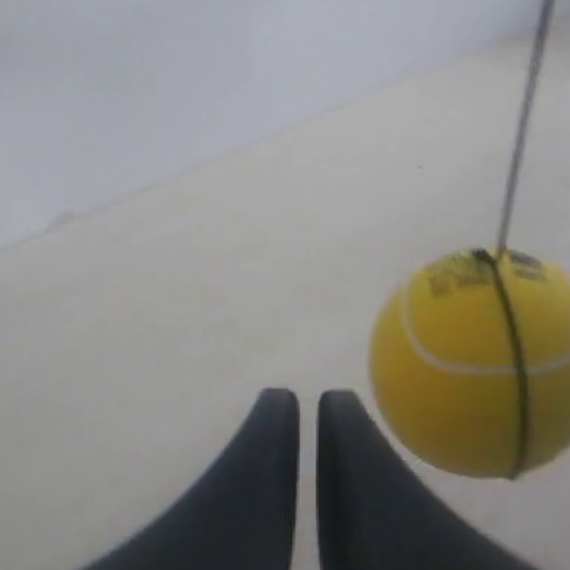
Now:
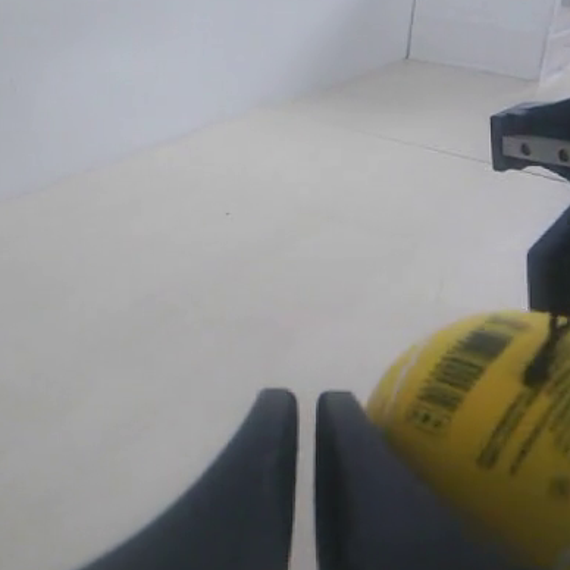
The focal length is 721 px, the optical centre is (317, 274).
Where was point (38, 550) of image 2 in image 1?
hidden
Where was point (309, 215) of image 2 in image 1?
[510, 168]
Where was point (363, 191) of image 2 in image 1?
[567, 143]
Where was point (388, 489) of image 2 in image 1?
on the gripper
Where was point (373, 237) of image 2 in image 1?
out of view
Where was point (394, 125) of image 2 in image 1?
out of view
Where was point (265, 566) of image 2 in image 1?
on the gripper
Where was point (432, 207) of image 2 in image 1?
out of view
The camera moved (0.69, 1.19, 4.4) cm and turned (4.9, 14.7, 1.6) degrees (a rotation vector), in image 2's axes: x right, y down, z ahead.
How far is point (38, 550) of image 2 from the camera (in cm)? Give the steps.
Same point in image 1: hidden, so can't triangulate
Depth ≈ 33.1 cm
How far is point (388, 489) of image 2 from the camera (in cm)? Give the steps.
Same point in image 1: it moves with the camera, so can't triangulate
Depth ≈ 8.4 cm
